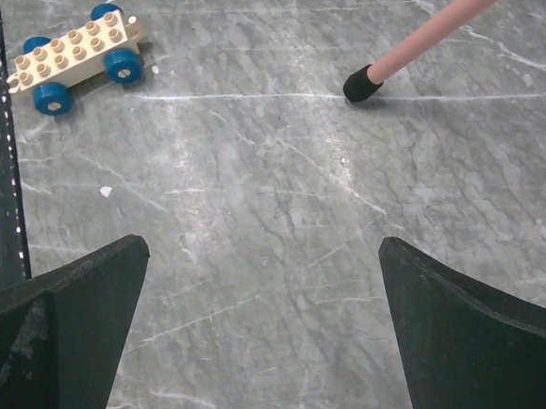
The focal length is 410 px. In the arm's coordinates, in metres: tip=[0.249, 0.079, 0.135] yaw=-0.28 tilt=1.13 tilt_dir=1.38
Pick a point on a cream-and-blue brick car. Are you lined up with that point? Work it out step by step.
Cream-and-blue brick car: pixel (78, 56)
Where the gripper would land if lowered straight down: (302, 272)
Error right in the image ≈ -0.168 m
Error up in the image ≈ 0.163 m
Image right, in the arm's axes = (cos(yaw), sin(yaw)) = (cos(-0.28), sin(-0.28)) = (0.961, -0.276)
Image up, in the arm's axes = (-sin(yaw), cos(yaw)) = (0.276, 0.961)
Move = error right * image right + error up * image up = -0.168 * (0.961, -0.276) + 0.163 * (0.276, 0.961) = (-0.116, 0.203) m
New position = tip + move = (0.249, 0.079) + (-0.116, 0.203) = (0.133, 0.282) m
Length of the move = sqrt((-0.116)^2 + 0.203^2) = 0.234 m
Lined up (within 0.02 m)? 0.234 >= 0.02, so no
